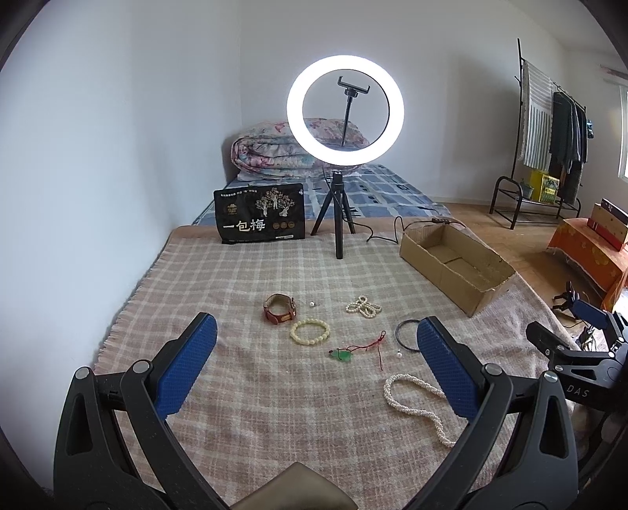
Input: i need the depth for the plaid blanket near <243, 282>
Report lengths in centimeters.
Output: Around 48.1 cm.
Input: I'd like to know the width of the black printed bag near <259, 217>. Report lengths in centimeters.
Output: Around 14.5 cm.
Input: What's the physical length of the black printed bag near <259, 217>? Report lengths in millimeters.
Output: Around 236 mm.
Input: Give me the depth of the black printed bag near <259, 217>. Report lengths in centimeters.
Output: Around 60.9 cm.
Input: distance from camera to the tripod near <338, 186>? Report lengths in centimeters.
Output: Around 56.2 cm.
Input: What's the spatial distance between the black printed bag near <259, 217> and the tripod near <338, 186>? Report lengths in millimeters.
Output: Around 215 mm.
